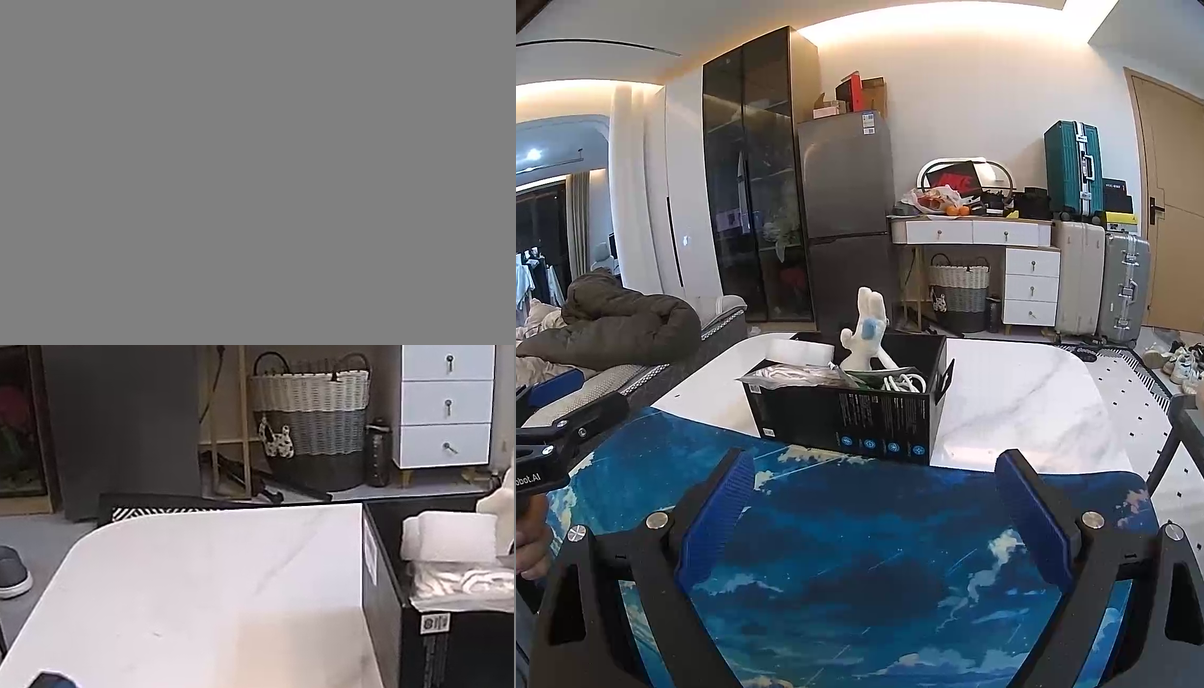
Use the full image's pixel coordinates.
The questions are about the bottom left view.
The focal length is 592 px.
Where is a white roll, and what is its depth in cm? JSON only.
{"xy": [440, 536], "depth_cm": 26.1}
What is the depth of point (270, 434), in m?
2.10
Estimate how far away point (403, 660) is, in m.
0.24
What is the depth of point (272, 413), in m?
2.06
